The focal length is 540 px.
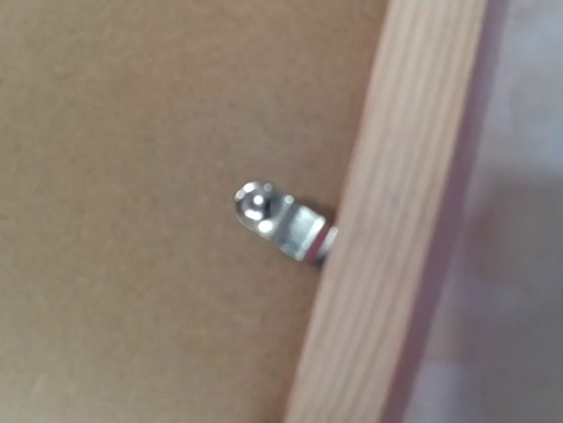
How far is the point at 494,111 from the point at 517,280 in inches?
1.47

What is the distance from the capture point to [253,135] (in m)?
0.117

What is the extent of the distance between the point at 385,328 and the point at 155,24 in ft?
0.281

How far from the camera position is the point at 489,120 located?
0.113 meters

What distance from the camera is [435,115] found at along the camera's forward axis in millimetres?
108

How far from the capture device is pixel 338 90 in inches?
4.52

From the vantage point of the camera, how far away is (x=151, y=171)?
122 mm

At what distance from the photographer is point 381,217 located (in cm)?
11.0

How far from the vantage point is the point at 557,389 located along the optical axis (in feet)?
0.367

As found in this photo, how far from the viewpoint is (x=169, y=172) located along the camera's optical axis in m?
0.121

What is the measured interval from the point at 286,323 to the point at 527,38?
82mm

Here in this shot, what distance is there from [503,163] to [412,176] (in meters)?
0.023

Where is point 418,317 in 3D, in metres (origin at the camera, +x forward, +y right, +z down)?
(0.115, 0.030, 0.023)

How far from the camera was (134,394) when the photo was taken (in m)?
0.121

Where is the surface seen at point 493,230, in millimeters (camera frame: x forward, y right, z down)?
(114, 46, 4)

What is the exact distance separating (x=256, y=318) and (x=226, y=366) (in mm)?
13

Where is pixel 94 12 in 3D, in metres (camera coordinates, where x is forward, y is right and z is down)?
(0.123, -0.045, -0.048)

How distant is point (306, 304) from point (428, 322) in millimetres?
27
